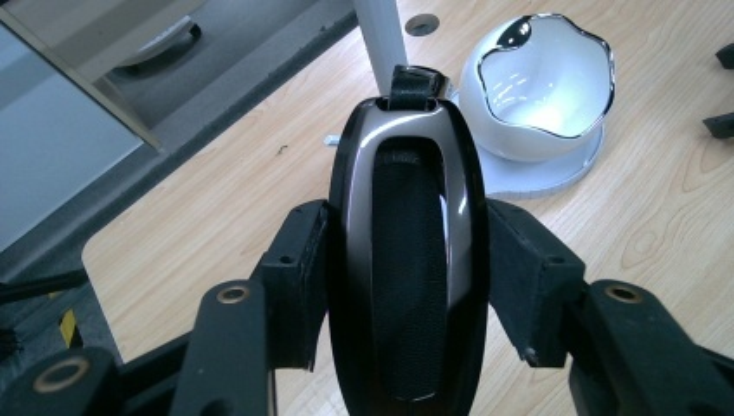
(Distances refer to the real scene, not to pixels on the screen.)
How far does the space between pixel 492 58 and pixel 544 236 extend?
0.307m

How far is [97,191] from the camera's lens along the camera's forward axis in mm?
1405

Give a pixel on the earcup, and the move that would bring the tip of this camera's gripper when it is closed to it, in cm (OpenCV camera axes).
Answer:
(407, 252), offset (0.1, 0.4, -1.9)

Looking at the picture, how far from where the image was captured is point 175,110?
1567 millimetres

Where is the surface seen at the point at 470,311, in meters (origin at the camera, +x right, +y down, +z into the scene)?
(0.025, 0.025, 0.093)

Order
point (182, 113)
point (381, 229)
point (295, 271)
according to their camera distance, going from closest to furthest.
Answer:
point (295, 271), point (381, 229), point (182, 113)

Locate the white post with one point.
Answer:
[381,35]

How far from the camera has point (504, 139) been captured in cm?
32.9

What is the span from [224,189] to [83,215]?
4.122 ft

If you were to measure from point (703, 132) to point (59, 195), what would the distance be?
1.754 meters

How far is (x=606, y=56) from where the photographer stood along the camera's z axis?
0.330 meters

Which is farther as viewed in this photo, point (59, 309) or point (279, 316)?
point (59, 309)

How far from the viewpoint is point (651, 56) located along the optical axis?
1.382ft

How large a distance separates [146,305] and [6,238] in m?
1.371

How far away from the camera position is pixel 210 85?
159.1 centimetres

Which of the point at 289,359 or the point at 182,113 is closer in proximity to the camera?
the point at 289,359

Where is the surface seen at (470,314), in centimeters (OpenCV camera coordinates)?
(2.5, 2.6, 9.3)

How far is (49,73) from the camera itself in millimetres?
1126

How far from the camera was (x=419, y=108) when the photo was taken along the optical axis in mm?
103
